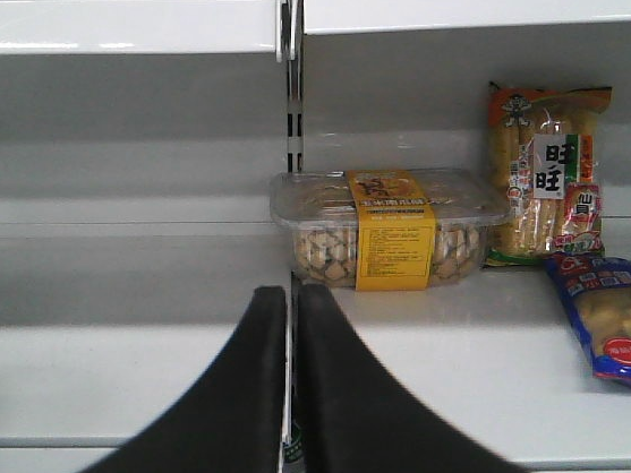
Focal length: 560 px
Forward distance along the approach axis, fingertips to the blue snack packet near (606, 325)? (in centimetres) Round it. 29 centimetres.
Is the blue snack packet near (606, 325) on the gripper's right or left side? Right.
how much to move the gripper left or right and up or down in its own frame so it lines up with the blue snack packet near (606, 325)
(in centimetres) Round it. 26 centimetres to the right, 20 centimetres down.
